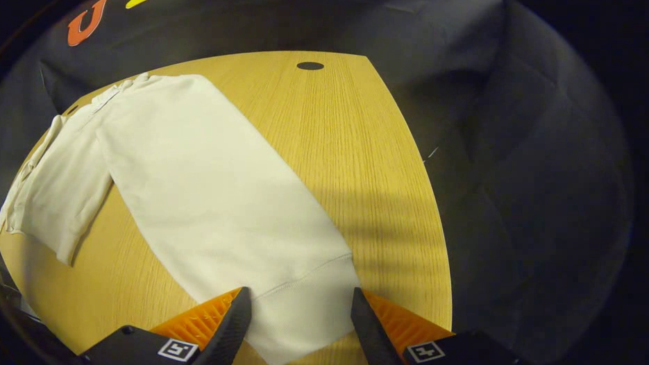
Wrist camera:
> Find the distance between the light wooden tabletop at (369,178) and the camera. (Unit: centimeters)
21.5
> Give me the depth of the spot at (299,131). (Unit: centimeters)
24.6
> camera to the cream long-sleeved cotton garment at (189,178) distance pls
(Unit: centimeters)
18.9
